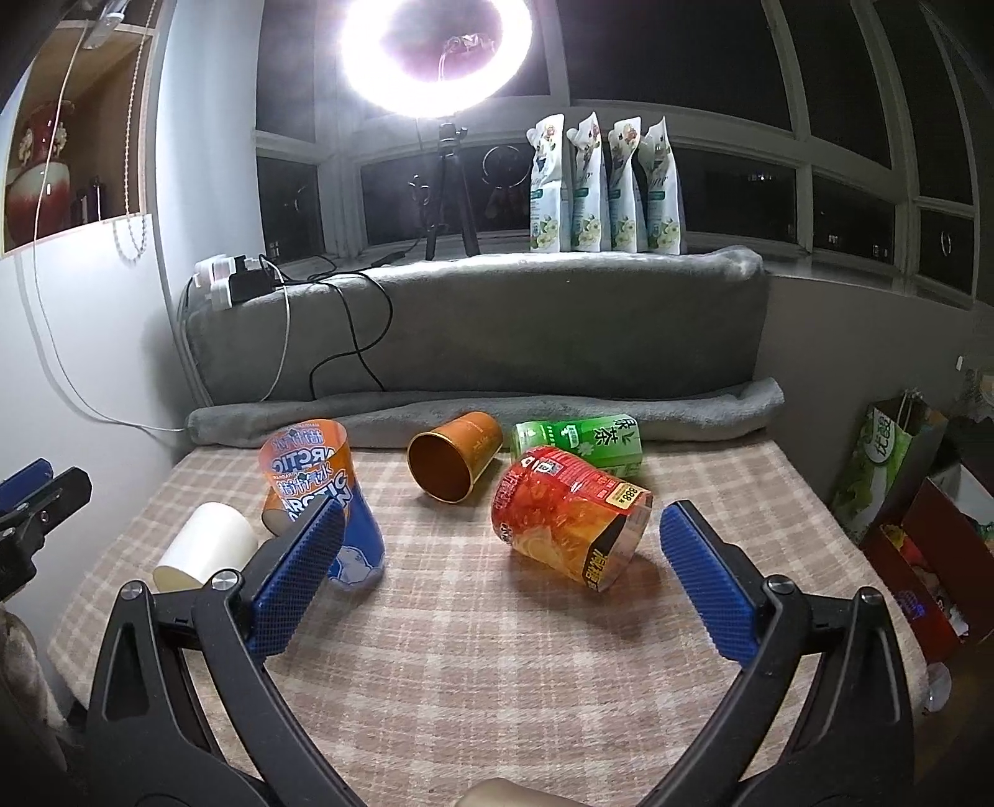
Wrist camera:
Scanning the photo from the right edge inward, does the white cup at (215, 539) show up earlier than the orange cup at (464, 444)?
no
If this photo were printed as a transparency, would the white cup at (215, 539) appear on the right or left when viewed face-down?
right
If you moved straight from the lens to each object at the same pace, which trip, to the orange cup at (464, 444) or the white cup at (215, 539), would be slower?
the orange cup
